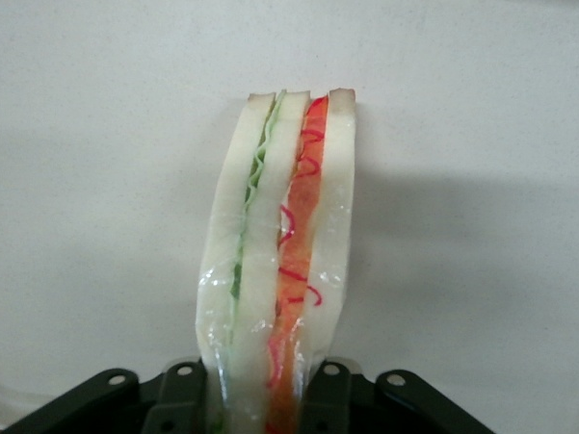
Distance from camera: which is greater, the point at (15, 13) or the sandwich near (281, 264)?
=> point at (15, 13)
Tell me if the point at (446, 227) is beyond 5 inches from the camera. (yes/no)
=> Yes.
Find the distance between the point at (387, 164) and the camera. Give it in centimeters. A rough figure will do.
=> 18
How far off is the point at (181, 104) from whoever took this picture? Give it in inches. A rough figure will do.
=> 7
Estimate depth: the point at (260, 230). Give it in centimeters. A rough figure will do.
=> 12
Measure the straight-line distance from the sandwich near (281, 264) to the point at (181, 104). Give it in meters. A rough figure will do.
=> 0.10
